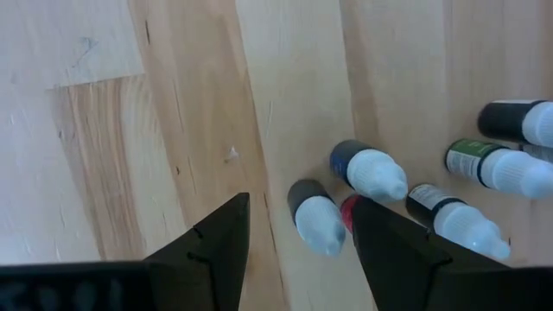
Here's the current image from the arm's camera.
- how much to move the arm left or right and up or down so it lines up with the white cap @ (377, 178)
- right 0.9 inches / up 0.6 inches
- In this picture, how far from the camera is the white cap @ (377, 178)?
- 3.8 inches
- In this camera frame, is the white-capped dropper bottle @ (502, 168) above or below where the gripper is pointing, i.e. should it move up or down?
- up
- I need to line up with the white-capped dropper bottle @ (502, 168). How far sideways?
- right 3.0 inches
